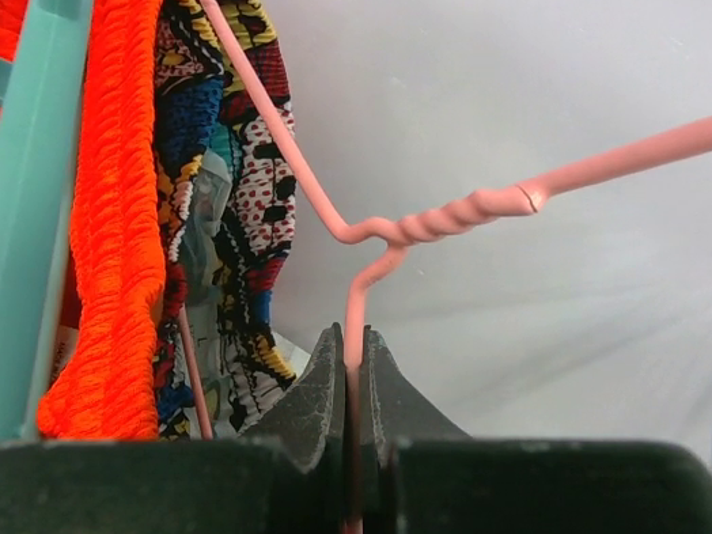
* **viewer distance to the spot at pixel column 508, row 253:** 0.43 m.
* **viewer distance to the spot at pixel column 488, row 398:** 0.55 m.
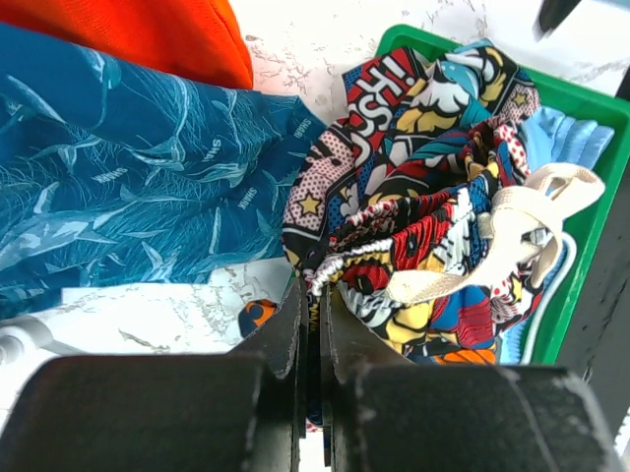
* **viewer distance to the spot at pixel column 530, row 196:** 0.16 m.
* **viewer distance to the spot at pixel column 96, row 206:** 0.29 m.
